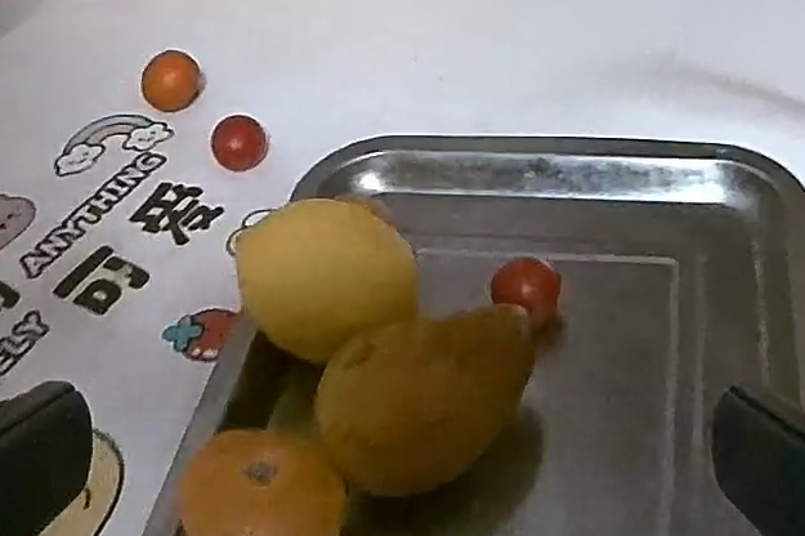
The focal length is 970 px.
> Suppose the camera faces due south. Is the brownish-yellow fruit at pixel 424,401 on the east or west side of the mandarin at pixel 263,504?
west
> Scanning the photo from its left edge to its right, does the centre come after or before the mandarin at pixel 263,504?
after
